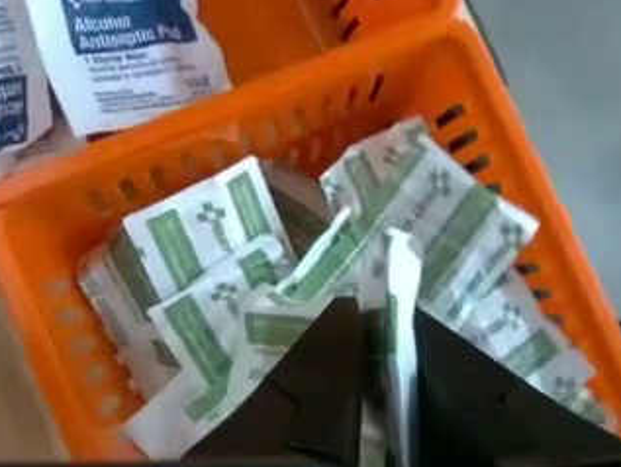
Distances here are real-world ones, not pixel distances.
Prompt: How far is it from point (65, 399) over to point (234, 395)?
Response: My estimate is 3.2cm.

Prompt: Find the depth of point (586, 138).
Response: Depth: 113.5cm.

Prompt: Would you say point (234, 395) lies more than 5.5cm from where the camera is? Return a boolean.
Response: True

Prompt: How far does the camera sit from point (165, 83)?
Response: I'd say 17.2cm.

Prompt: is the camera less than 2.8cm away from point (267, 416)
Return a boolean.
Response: False

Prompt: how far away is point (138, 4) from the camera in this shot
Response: Its depth is about 17.3cm.

